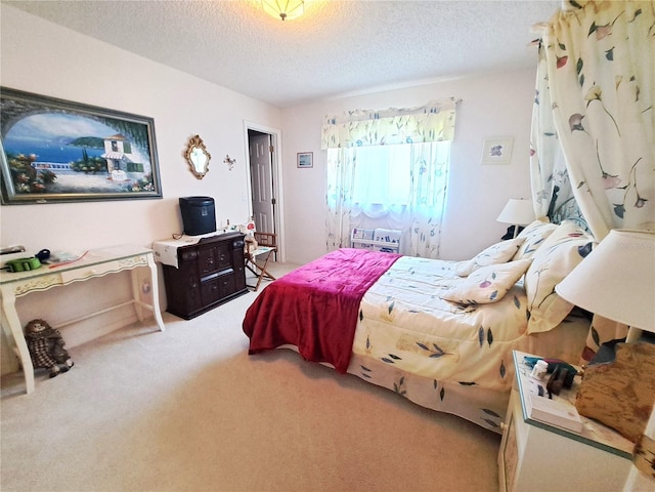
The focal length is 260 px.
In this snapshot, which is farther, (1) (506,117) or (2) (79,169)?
(1) (506,117)

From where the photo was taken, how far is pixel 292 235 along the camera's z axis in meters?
4.57

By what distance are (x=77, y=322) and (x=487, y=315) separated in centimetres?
316

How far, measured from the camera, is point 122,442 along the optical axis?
4.64ft

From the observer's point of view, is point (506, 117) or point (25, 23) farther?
point (506, 117)

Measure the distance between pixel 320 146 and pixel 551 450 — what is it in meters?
3.87

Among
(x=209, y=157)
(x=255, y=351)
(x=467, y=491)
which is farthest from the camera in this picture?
(x=209, y=157)

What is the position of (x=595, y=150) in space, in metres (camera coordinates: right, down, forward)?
(1.26, -0.45, 1.23)

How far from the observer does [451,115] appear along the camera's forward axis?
10.0 ft

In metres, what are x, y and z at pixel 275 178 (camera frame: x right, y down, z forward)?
(-0.86, -1.12, 4.35)

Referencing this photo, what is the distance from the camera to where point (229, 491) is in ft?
3.91

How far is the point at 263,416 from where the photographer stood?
1576mm

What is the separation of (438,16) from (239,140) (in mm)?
2606

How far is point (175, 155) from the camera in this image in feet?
9.35

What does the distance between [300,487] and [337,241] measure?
10.2 ft

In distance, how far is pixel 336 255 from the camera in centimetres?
275

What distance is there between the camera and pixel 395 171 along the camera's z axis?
11.6ft

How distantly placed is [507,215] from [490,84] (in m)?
1.53

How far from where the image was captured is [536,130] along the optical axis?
197 cm

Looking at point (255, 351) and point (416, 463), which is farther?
point (255, 351)

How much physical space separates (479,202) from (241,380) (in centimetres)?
315

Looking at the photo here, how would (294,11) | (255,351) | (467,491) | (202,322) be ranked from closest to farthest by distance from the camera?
(467,491) → (294,11) → (255,351) → (202,322)

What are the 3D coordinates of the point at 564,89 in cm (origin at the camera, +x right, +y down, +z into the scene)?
(121, -79, 133)
